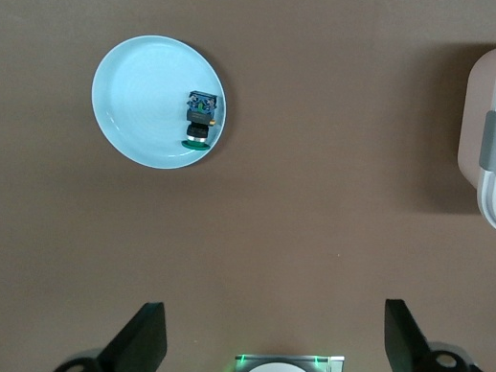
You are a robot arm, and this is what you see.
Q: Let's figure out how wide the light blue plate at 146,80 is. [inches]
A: 7.2 inches
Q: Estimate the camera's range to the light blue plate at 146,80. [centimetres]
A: 51.9 centimetres
